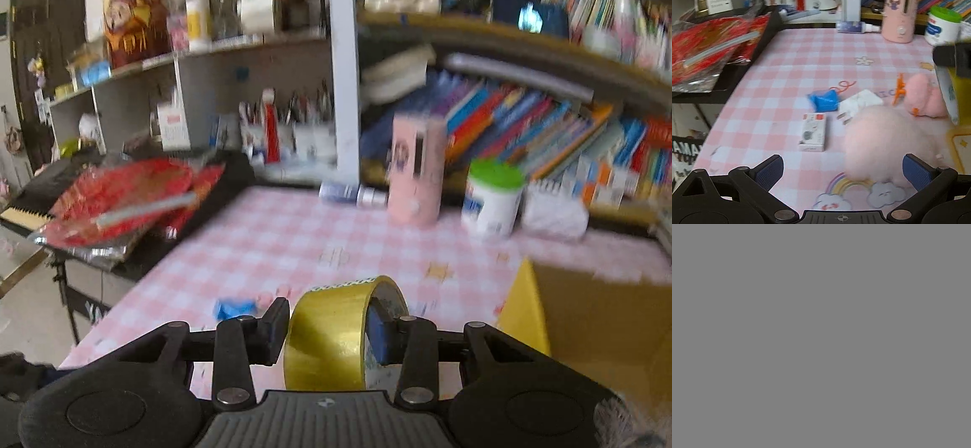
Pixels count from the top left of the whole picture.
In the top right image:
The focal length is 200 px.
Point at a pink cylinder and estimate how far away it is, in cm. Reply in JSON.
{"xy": [900, 10], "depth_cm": 42.3}
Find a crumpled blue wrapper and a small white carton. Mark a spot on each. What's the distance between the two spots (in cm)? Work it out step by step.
Crumpled blue wrapper: pixel (824, 99), depth ≈ 28.9 cm
Small white carton: pixel (813, 132), depth ≈ 25.5 cm
Gap in the image plane ≈ 4.5 cm
Depth gap = 28.9 − 25.5 = 3.4 cm
Straight-line distance = √(gap in the image plane² + depth gap²) = √(4.5² + 3.4²) = 5.6 cm
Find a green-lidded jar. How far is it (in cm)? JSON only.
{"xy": [943, 27], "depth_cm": 43.5}
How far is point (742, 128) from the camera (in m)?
0.274
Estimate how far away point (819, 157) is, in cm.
24.6
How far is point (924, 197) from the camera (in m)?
0.070
